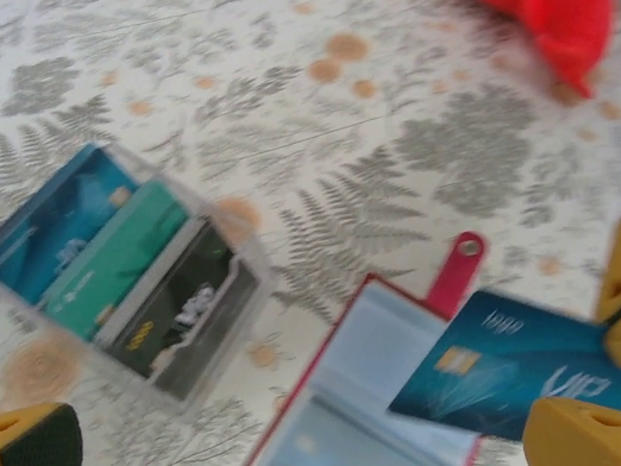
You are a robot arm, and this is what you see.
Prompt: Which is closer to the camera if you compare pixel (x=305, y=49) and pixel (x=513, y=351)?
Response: pixel (x=513, y=351)

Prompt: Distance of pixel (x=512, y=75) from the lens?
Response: about 44.0 cm

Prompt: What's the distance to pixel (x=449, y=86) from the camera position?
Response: about 42.3 cm

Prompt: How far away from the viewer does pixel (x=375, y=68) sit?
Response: about 42.5 cm

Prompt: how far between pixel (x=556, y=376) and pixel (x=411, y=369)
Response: about 13.3 cm

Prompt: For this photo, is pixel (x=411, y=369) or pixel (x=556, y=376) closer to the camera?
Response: pixel (x=556, y=376)

